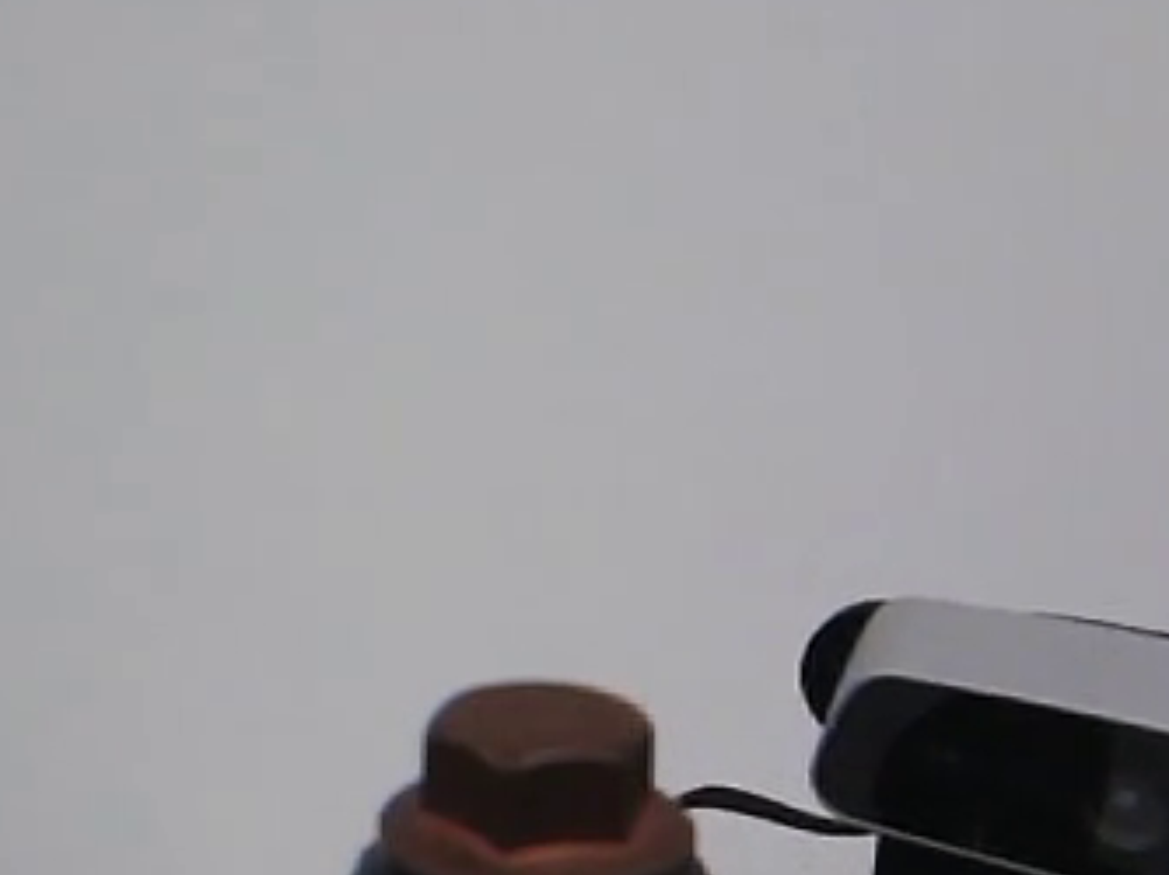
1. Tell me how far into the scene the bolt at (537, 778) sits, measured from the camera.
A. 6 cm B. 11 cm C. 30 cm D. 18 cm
B.
